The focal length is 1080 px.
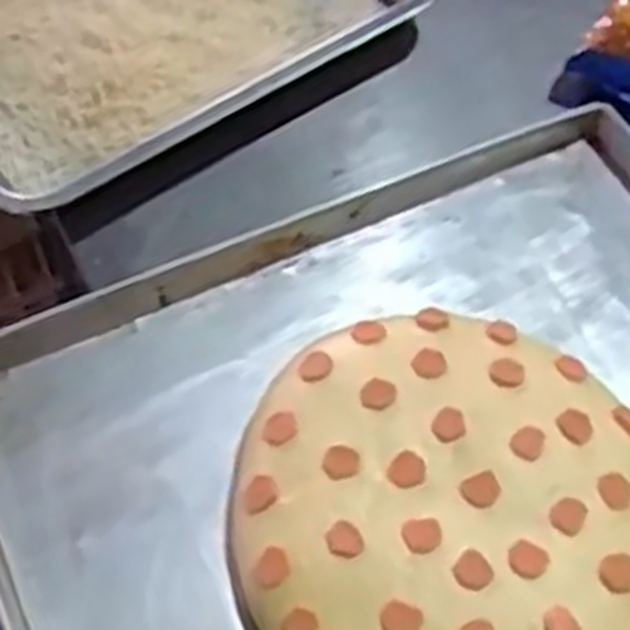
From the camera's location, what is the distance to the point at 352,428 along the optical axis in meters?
0.560

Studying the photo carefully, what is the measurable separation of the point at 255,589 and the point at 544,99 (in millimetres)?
409

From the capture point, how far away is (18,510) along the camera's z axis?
1.853ft

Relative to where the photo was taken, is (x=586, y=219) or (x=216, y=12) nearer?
(x=586, y=219)

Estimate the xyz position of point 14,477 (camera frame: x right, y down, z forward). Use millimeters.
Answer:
(-159, 85, 579)

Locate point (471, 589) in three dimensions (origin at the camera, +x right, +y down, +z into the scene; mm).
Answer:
(74, 128, 519)

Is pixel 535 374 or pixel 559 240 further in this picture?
pixel 559 240

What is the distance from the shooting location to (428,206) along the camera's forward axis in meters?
0.682

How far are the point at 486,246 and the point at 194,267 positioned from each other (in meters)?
0.184

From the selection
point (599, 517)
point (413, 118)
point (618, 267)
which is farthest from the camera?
point (413, 118)

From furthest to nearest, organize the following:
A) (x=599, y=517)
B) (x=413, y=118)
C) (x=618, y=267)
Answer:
(x=413, y=118) → (x=618, y=267) → (x=599, y=517)

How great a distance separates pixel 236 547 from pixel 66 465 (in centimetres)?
11.0

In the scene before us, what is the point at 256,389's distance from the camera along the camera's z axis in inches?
24.00

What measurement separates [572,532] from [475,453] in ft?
0.194

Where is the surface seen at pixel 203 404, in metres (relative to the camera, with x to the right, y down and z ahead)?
(-0.062, 0.049, 0.604)

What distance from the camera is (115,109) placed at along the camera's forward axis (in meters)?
0.707

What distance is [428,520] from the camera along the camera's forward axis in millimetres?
534

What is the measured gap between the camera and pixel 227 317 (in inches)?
25.02

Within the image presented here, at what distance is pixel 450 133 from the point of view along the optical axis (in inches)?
28.42

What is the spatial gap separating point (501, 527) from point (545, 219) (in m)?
0.227

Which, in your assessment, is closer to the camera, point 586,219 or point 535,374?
point 535,374

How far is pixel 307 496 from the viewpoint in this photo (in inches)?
21.33

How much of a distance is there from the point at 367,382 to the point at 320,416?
0.100 ft
